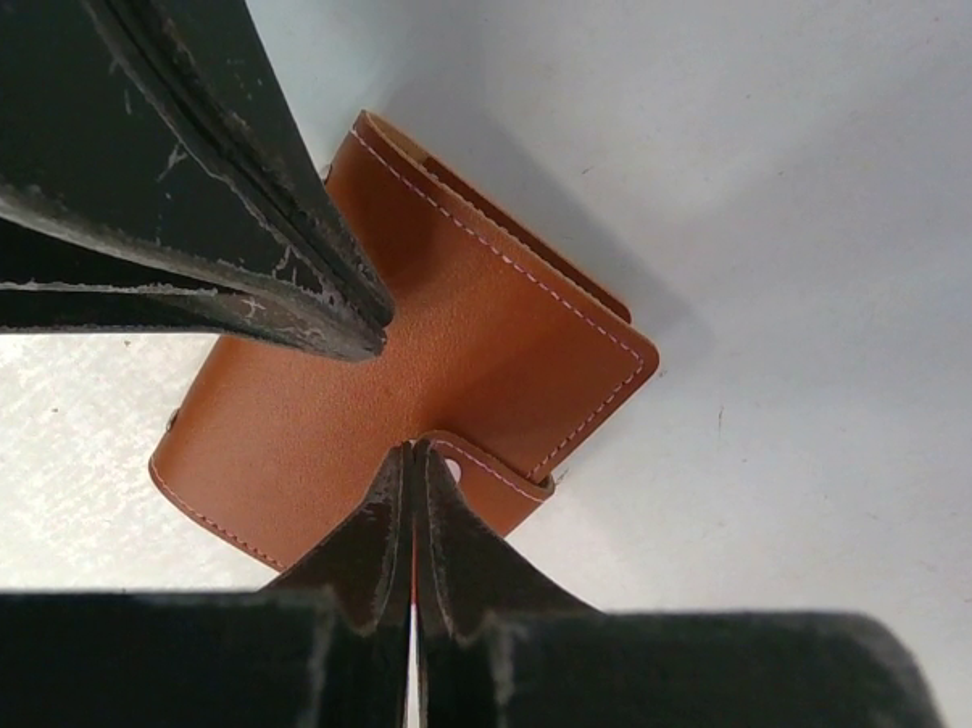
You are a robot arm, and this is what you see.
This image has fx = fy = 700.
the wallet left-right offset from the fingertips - right: 2.1 cm
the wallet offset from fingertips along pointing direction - 1.4 cm
